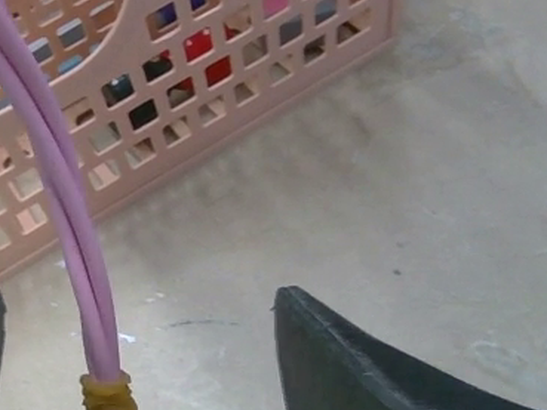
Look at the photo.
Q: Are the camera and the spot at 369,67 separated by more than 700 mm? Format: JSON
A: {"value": false}
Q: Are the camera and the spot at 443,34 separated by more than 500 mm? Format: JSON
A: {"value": false}
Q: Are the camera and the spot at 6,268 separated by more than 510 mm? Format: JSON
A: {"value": false}
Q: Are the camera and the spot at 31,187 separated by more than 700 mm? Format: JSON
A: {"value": false}
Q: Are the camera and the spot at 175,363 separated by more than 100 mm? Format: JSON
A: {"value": true}
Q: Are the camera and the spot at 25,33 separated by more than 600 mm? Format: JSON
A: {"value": false}
